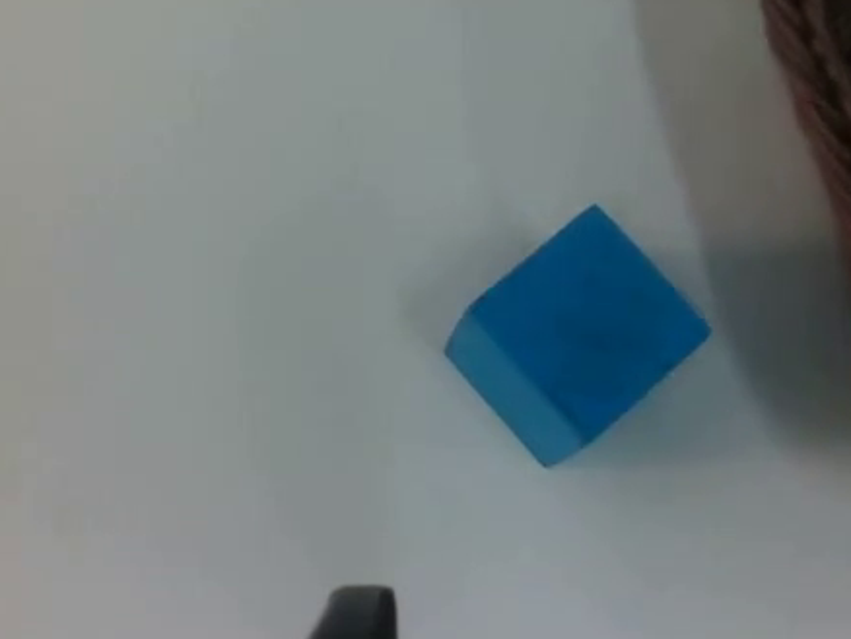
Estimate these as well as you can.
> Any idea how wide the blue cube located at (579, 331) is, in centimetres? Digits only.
6.3
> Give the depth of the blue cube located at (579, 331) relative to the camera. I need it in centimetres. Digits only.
31.6
